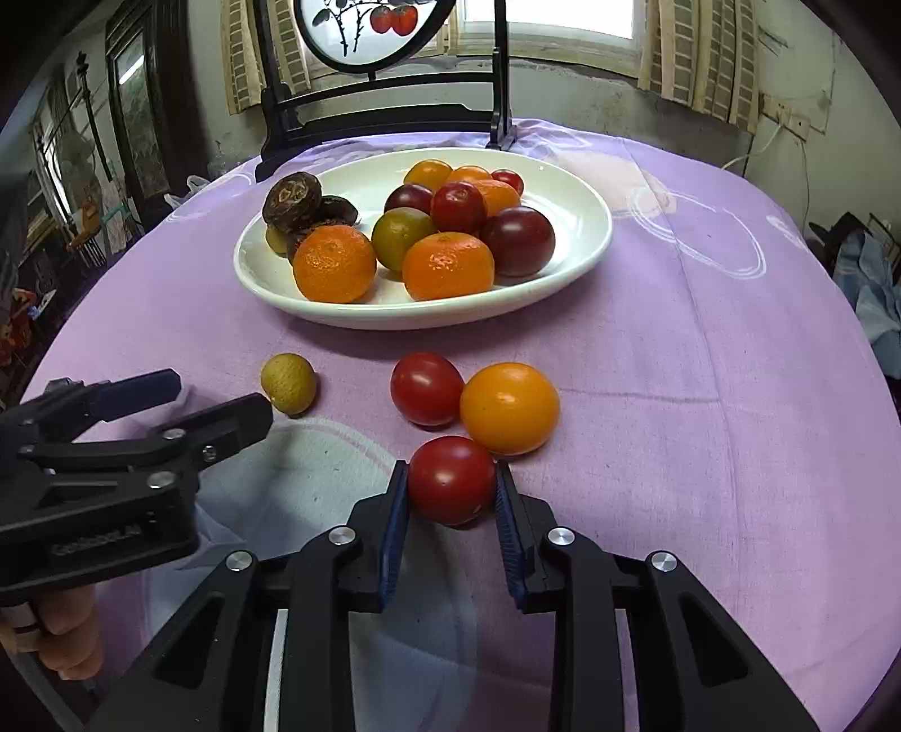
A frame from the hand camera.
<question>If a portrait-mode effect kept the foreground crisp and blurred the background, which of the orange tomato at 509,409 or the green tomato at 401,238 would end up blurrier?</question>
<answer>the green tomato</answer>
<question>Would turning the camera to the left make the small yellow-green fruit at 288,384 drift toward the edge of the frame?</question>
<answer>no</answer>
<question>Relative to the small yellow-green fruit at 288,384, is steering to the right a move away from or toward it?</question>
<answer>away from</answer>
